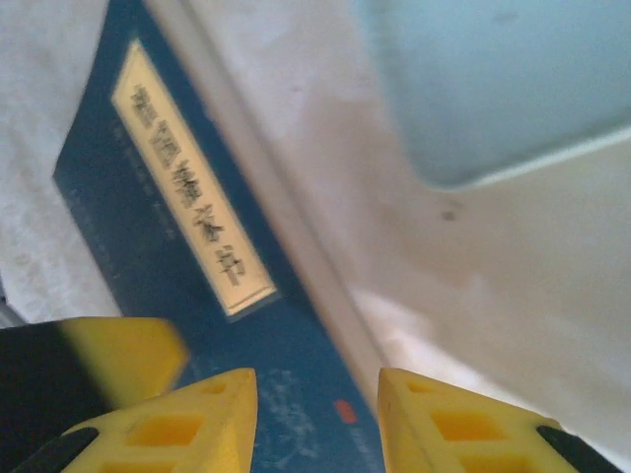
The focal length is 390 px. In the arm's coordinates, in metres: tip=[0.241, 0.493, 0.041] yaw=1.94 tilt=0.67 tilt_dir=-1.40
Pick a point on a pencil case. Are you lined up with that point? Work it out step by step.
Pencil case: pixel (503, 79)
Going straight down, the gripper lands at: (376, 336)
Offset right in the picture ≈ 0.026 m
Offset up in the picture ≈ 0.069 m
Picture right, in the arm's axes = (cos(yaw), sin(yaw)) = (cos(1.94), sin(1.94)) = (-0.361, 0.933)
Picture up, in the arm's axes = (-sin(yaw), cos(yaw)) = (-0.933, -0.361)
Move = offset right × picture right + offset up × picture up = 0.026 × (-0.361, 0.933) + 0.069 × (-0.933, -0.361) = (-0.074, -0.001) m
Target = tip + move = (0.241, 0.493) + (-0.074, -0.001) = (0.167, 0.492) m
Length of the move = √((-0.074)² + (-0.001)²) = 0.074 m
Lined up (within 0.02 m)? 0.074 ≥ 0.02, so no
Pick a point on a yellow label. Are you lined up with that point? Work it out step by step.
Yellow label: pixel (187, 187)
Going straight down, the gripper lands at: (376, 336)
Offset right in the picture ≈ -0.071 m
Offset up in the picture ≈ 0.037 m
Picture right, in the arm's axes = (cos(yaw), sin(yaw)) = (cos(1.94), sin(1.94)) = (-0.361, 0.933)
Picture up, in the arm's axes = (-sin(yaw), cos(yaw)) = (-0.933, -0.361)
Move = offset right × picture right + offset up × picture up = -0.071 × (-0.361, 0.933) + 0.037 × (-0.933, -0.361) = (-0.009, -0.080) m
Target = tip + move = (0.241, 0.493) + (-0.009, -0.080) = (0.232, 0.413) m
Length of the move = √((-0.009)² + (-0.080)²) = 0.081 m
Lined up (within 0.02 m)? 0.081 ≥ 0.02, so no
